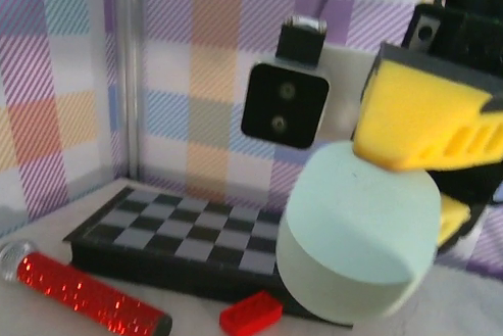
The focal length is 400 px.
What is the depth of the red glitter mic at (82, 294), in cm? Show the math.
True size ≈ 3.8 cm
Edge pixels: (75, 310), (91, 276)
Apparent size = sqrt((91 - 75)^2 + (310 - 276)^2) = 38 px
Depth = focal length * true size / apparent size = 400 * 3.8 / 38 = 40.0 cm
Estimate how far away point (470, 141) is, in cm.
12.6
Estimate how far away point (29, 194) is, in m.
0.620
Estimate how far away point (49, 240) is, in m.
0.562
